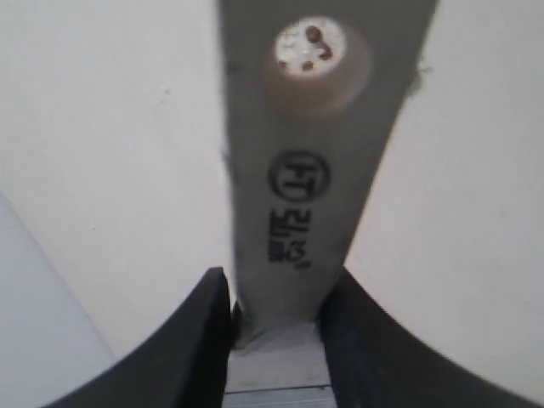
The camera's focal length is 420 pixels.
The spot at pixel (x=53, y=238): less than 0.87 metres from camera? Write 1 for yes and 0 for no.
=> 1
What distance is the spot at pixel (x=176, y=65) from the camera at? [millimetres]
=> 255 millimetres
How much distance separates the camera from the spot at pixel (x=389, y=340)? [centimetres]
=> 7.8 centimetres
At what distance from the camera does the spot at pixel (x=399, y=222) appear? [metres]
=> 0.221 metres
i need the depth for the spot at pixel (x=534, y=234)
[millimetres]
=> 195 millimetres
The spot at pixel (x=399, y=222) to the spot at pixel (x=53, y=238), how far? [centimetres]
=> 35.0 centimetres
